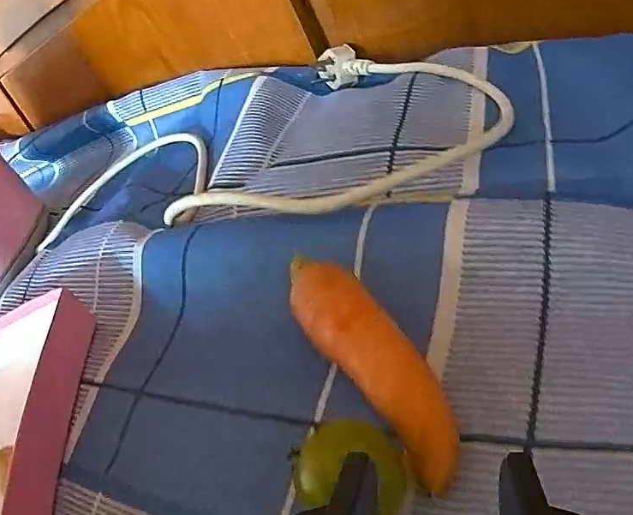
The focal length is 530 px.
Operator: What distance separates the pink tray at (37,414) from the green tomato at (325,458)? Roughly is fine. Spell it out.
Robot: six inches
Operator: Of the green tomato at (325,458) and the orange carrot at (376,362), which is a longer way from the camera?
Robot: the orange carrot
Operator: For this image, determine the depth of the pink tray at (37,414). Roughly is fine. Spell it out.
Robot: nine inches
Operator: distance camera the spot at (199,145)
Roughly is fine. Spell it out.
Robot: fifteen inches
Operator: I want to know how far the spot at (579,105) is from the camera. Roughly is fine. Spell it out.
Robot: ten inches
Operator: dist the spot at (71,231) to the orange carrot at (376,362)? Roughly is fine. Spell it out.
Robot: thirteen inches
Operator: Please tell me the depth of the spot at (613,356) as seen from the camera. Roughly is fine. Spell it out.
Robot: six inches
